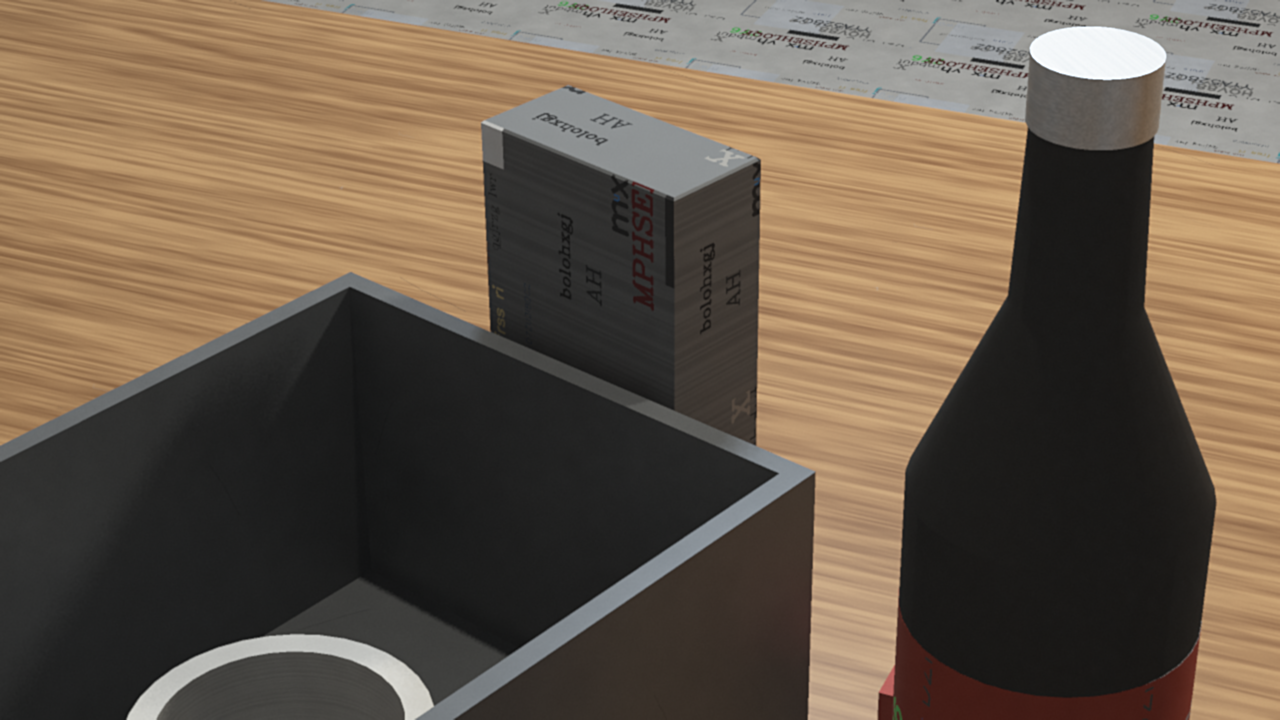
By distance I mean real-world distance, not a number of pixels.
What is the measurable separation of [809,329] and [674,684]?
14.39 inches

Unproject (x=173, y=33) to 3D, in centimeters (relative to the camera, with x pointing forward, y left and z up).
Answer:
(135.7, 25.4, 17.8)

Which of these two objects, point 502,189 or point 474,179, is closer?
point 502,189

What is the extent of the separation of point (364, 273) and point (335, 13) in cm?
31.1

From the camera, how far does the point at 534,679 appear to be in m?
0.665

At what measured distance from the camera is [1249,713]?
2.735 ft

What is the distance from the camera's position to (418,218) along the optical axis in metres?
1.159

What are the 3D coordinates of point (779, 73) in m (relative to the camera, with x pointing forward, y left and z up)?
(3.386, -0.190, 0.389)

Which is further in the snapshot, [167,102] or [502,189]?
[167,102]

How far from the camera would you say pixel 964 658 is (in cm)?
60.5

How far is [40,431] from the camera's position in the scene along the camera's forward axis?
2.517ft

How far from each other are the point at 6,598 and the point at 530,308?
19.0cm

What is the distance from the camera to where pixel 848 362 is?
1.040m

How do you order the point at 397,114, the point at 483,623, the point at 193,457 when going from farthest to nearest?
1. the point at 397,114
2. the point at 483,623
3. the point at 193,457

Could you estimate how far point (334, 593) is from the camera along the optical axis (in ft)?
2.931

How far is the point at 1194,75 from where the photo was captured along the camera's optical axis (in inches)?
132.58

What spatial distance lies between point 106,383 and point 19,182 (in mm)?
207
